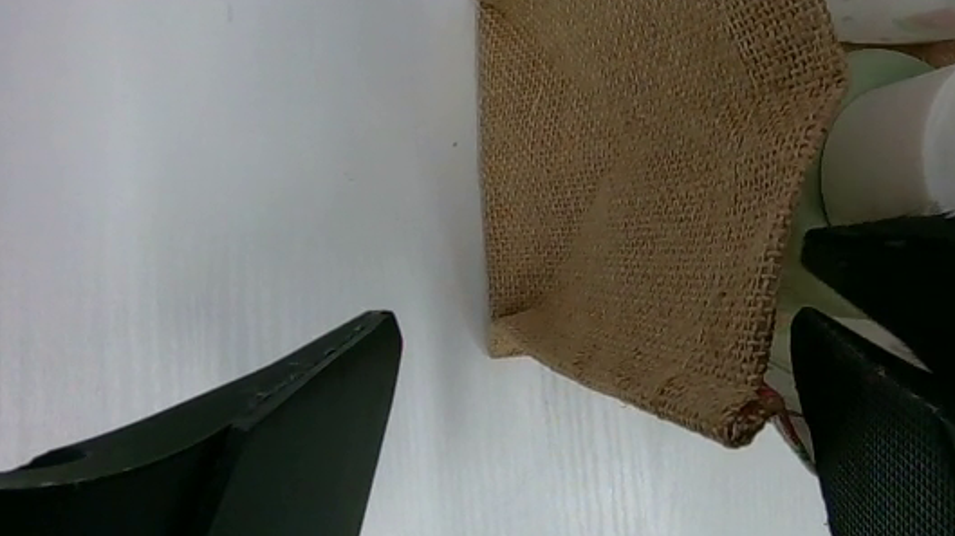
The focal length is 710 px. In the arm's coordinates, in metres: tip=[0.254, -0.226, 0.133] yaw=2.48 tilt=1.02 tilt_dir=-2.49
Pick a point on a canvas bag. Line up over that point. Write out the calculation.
Canvas bag: pixel (645, 129)
Where the gripper would land: (471, 319)
Error right in the picture ≈ 0.030 m
Error up in the picture ≈ 0.054 m
Picture right, in the arm's axes = (cos(yaw), sin(yaw)) = (cos(2.48), sin(2.48)) = (-0.789, 0.614)
Picture up, in the arm's axes = (-sin(yaw), cos(yaw)) = (-0.614, -0.789)
Move = error right × picture right + error up × picture up = 0.030 × (-0.789, 0.614) + 0.054 × (-0.614, -0.789) = (-0.057, -0.024) m
Goal = tip + move = (0.254, -0.226) + (-0.057, -0.024) = (0.197, -0.250) m
Length of the move = √((-0.057)² + (-0.024)²) = 0.062 m
Already lined up (within 0.02 m)? 0.062 ≥ 0.02, so no
